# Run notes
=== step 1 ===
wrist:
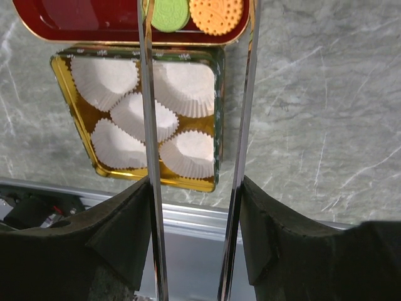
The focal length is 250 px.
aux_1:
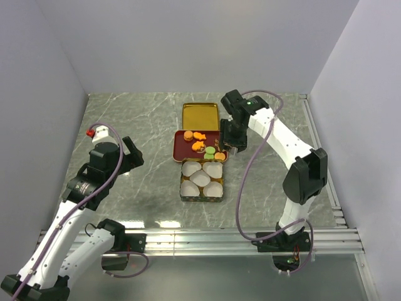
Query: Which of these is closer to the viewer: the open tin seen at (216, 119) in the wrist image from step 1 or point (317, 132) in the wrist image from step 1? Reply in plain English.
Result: That would be the open tin seen at (216, 119) in the wrist image from step 1.
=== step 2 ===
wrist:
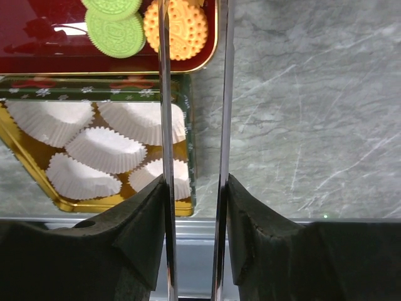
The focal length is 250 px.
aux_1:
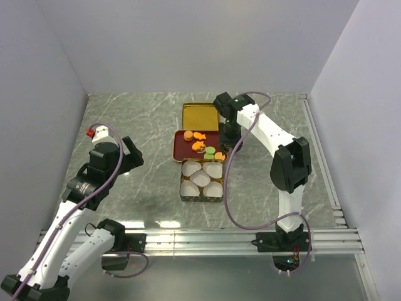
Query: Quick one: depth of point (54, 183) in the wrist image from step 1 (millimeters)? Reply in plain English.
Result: Estimated at 480 millimetres.
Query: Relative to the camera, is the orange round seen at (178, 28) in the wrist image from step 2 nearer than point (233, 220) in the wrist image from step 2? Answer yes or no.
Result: No
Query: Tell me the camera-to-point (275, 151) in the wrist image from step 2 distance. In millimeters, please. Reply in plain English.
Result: Roughly 292 millimetres from the viewpoint.
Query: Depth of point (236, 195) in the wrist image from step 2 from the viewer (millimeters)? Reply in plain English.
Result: Approximately 107 millimetres.
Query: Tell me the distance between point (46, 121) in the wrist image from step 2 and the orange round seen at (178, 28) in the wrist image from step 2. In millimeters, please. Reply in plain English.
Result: They're about 171 millimetres apart.
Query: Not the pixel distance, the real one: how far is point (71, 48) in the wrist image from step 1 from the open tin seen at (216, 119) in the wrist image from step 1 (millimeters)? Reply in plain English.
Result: About 161 millimetres apart.
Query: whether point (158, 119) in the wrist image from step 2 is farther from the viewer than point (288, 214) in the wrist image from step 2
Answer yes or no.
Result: No
